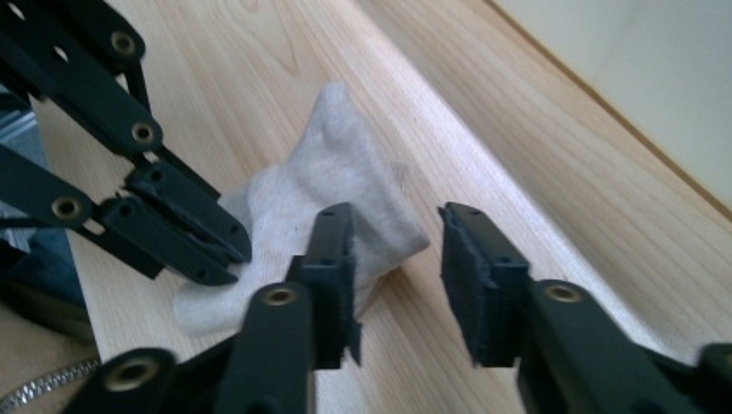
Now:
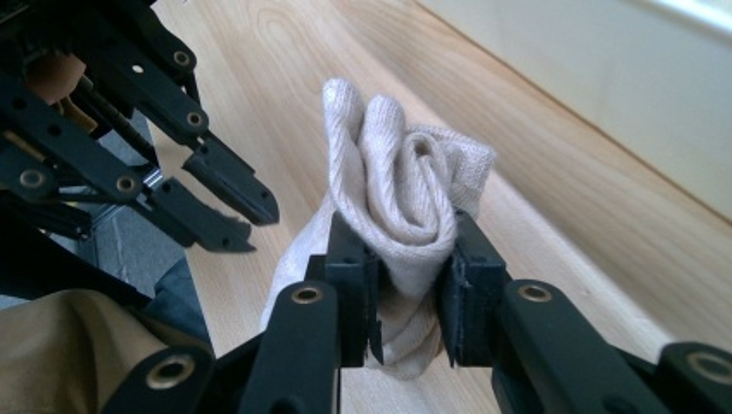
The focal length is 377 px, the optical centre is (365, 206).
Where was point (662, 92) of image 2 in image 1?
[707, 39]
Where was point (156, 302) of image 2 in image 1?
[29, 260]
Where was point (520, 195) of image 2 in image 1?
[496, 160]
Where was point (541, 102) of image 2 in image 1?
[526, 52]
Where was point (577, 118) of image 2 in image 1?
[566, 74]
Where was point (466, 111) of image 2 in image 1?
[438, 52]
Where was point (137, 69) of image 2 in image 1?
moved
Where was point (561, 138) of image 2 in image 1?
[547, 97]
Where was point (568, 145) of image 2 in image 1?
[554, 106]
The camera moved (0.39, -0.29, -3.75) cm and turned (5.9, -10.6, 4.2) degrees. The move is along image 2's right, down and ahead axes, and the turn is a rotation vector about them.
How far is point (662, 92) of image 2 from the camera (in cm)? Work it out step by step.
In image 1: (707, 39)
Lens distortion: small
Without the rotation = (707, 39) rotated by (-5.9, 10.6, -4.2) degrees = (823, 23)
Disparity in x = 823 - 662 = 161 px
Pixels from centre = 823 - 365 = 458 px
Depth = (focal length * move right - pixels from centre * move ahead) / disparity = (377 * 0.39 - 458 * (-3.75)) / 161 = (147.03 - (-1717.5)) / 161 = 1864.53 / 161 = 11.6 cm
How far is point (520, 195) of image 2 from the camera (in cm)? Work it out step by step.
In image 1: (496, 160)
Lens distortion: small
Without the rotation = (496, 160) rotated by (-5.9, 10.6, -4.2) degrees = (576, 184)
Disparity in x = 576 - 520 = 56 px
Pixels from centre = 576 - 365 = 211 px
Depth = (focal length * move right - pixels from centre * move ahead) / disparity = (377 * 0.39 - 211 * (-3.75)) / 56 = (147.03 - (-791.25)) / 56 = 938.28 / 56 = 16.8 cm
